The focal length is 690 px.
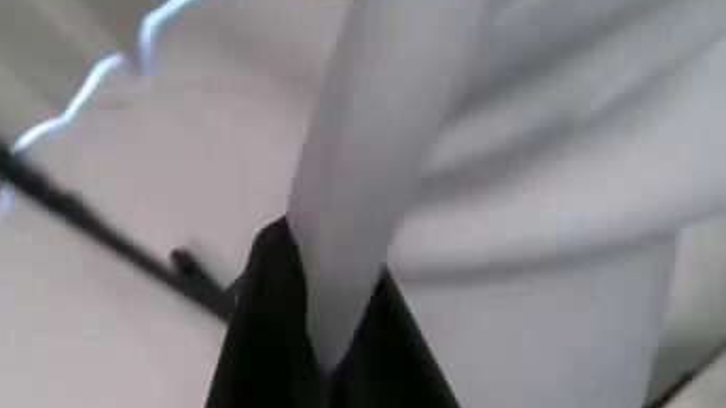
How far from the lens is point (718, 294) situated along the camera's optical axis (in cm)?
101.8

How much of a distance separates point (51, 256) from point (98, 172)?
0.190 meters

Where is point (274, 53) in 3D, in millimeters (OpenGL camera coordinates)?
(-174, 288, -1335)

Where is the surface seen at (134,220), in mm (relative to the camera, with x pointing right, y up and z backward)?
(-427, -31, -1235)

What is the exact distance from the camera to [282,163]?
1.223 m

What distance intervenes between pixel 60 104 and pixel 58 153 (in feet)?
0.337

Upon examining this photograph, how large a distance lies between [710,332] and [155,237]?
34.49 inches

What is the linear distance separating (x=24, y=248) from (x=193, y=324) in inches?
16.37

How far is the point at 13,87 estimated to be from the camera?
4.090 feet

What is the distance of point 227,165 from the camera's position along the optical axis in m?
1.247

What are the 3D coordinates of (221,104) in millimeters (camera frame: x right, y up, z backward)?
(-274, 191, -1310)

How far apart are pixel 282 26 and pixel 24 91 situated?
52.3 cm

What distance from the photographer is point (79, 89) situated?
53.79 inches

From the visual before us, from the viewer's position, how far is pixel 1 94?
1236mm

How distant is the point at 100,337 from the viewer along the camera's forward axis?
114.8 centimetres

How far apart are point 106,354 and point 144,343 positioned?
0.075 metres

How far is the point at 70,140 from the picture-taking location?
134.5cm

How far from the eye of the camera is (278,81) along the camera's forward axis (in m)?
1.305
